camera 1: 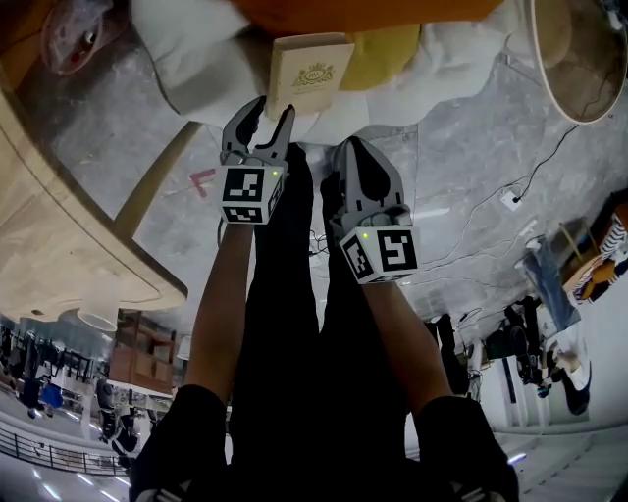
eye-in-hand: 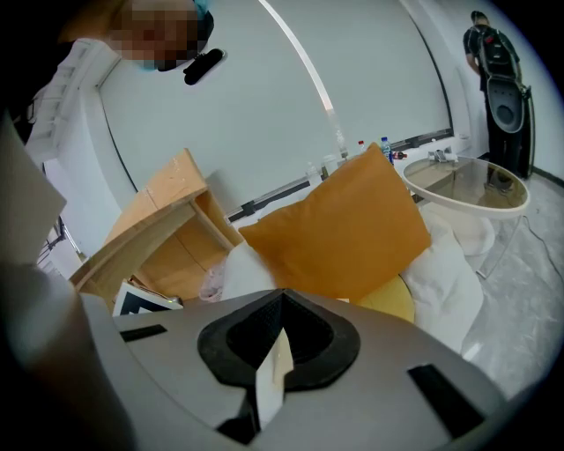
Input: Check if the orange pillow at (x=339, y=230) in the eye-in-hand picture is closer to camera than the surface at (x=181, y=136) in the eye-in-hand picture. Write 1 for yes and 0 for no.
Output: 1
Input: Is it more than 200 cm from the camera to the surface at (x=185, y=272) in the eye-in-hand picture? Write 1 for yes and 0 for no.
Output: 0
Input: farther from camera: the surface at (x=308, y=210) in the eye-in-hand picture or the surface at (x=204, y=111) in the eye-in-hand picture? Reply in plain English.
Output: The surface at (x=204, y=111) in the eye-in-hand picture, I'd say.
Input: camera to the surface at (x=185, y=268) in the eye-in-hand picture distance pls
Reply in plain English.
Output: 90.8 cm from the camera.
